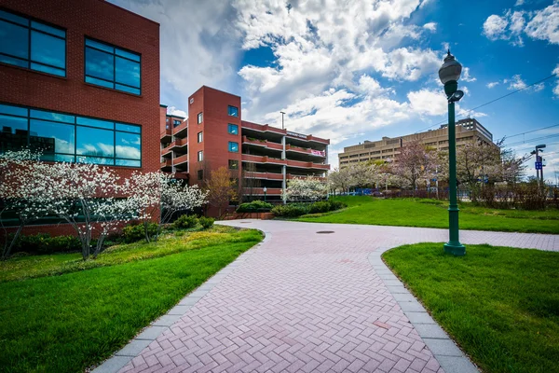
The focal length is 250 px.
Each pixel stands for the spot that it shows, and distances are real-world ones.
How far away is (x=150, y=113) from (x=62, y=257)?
9.79m

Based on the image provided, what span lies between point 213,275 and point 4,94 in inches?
563

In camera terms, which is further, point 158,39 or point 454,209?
point 158,39

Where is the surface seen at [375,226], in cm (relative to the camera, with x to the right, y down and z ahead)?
(580, 238, 1493)

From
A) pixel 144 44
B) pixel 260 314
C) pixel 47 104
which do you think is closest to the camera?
pixel 260 314

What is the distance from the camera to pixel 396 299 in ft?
14.1

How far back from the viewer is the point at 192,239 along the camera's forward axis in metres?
11.6

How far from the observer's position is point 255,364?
271cm

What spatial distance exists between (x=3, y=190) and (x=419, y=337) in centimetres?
1478

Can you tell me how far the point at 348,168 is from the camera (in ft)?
165

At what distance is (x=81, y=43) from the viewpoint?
45.0 ft

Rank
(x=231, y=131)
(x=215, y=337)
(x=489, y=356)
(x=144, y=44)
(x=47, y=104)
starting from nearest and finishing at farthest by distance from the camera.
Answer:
(x=489, y=356) < (x=215, y=337) < (x=47, y=104) < (x=144, y=44) < (x=231, y=131)

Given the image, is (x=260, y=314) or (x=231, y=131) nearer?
(x=260, y=314)

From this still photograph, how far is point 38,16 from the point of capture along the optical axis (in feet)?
41.2

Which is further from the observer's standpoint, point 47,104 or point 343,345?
point 47,104

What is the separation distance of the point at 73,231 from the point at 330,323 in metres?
14.9

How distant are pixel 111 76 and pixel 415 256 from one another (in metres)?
18.0

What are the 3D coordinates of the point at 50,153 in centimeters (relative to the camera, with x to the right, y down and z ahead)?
(-1178, -170, 1278)

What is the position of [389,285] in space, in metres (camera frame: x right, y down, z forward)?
(2.22, 2.00, 4.99)

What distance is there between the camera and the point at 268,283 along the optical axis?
5.33m

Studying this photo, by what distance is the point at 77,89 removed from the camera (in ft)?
44.5

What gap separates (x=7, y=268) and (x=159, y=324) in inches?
326

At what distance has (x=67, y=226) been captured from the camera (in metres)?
12.8
